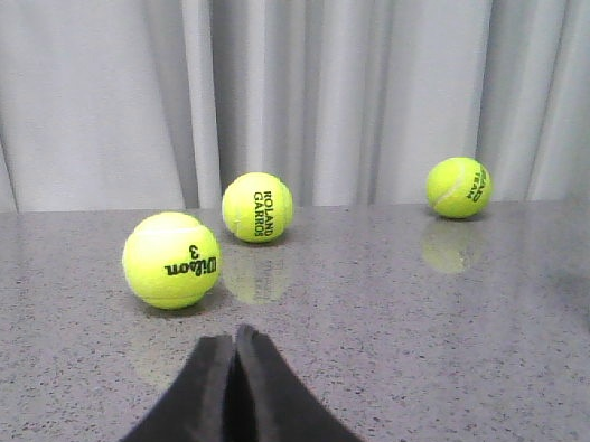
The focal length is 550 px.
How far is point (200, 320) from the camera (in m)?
0.375
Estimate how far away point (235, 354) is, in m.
0.112
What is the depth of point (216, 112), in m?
0.635
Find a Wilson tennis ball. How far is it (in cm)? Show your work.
Pixel: (170, 254)
Endpoints: (136, 295), (205, 226)
Size in pixels = sqrt((205 - 136)^2 + (295 - 226)^2) = 98 px
True size: about 6.6 cm
Distance from the camera = focal length * true size / size in pixels = 550 * 6.6 / 98 = 37.0 cm
